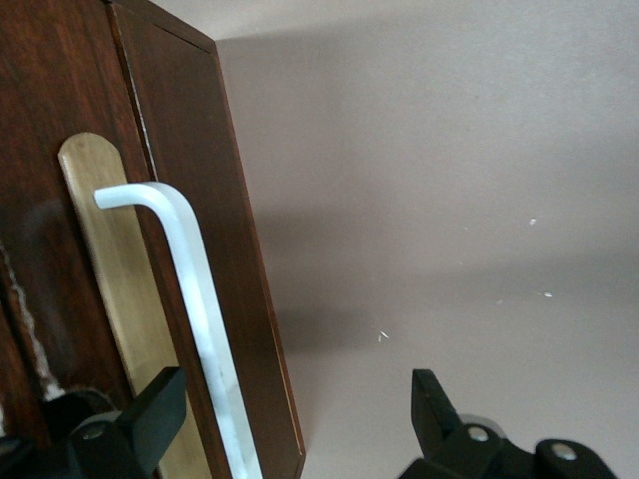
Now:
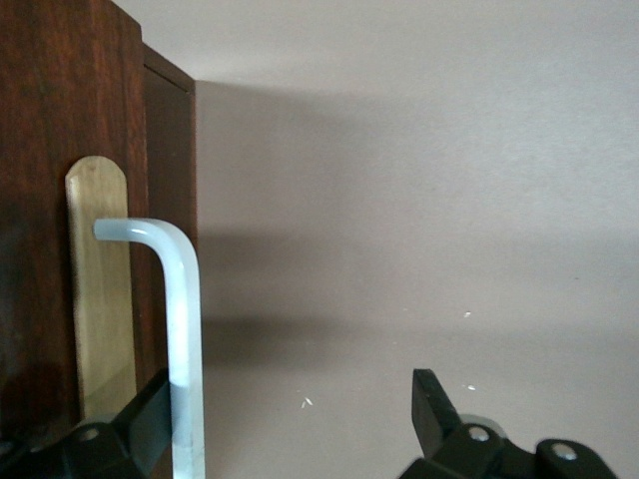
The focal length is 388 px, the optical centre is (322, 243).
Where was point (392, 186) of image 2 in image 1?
[433, 104]
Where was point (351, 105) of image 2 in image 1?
[376, 28]
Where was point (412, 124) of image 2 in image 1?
[444, 33]
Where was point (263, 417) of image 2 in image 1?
[343, 358]
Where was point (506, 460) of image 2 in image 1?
on the gripper
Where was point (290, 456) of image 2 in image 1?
[375, 390]
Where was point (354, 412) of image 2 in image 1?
[431, 340]
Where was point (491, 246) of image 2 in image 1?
[550, 147]
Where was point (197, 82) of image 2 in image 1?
[217, 42]
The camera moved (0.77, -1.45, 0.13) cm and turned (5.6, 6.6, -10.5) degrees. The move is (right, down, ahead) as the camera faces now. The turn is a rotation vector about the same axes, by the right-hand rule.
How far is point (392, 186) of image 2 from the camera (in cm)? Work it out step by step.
In image 1: (433, 104)
Lens distortion: small
Corrected for the turn = (433, 104) rotated by (-5.6, -6.6, 10.5) degrees = (403, 166)
Shift in y = 166 - 186 = -20 px
Pixels from centre = 166 - 243 = -77 px
Depth = (focal length * move down - pixels from centre * move ahead) / shift = (388 * (-1.45) - (-77) * 0.13) / (-20) = (-562.6 - (-10.01)) / (-20) = -552.59 / (-20) = 27.6 cm
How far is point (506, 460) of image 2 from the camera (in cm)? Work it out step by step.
In image 1: it moves with the camera, so can't triangulate
Estimated depth ≈ 9.8 cm
